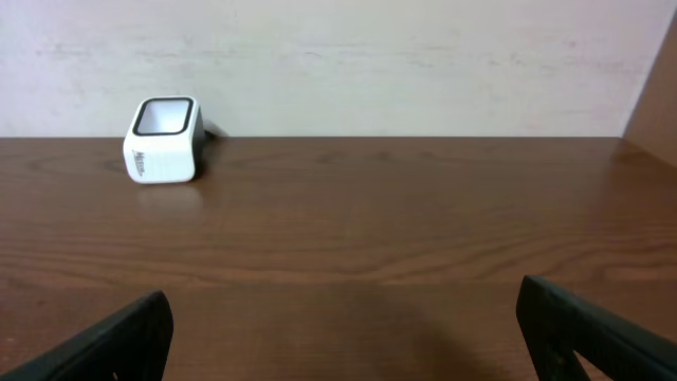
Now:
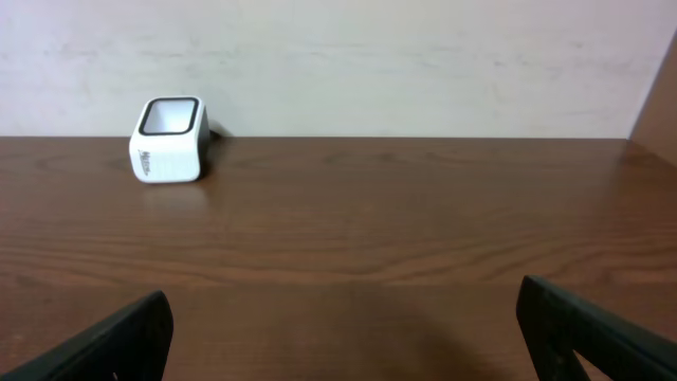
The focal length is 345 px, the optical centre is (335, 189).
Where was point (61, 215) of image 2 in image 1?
[55, 216]
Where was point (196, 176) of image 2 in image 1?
[190, 176]
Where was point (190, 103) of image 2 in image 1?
[185, 103]
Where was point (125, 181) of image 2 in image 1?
[119, 182]
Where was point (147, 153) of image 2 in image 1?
[141, 154]
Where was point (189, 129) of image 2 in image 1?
[184, 129]
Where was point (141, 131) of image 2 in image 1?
[135, 132]
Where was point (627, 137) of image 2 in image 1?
[621, 135]
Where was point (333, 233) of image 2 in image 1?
[329, 233]
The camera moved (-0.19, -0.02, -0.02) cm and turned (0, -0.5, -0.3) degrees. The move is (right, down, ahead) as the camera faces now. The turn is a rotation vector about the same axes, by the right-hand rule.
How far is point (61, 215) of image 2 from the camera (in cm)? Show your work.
Match in image 1: (55, 216)
Lens distortion: small
Corrected for the turn = (55, 216) rotated by (0, 0.5, 0.3) degrees = (60, 214)
Parallax in x = 60 - 61 = -1 px, too small to triangulate
Estimated depth ~ 39.9 cm
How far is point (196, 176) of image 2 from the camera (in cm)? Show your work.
Match in image 1: (190, 176)
Lens distortion: small
Corrected for the turn = (190, 176) rotated by (0, 0.5, 0.3) degrees = (194, 175)
Parallax in x = 194 - 196 = -2 px, too small to triangulate
Estimated depth ~ 45.9 cm
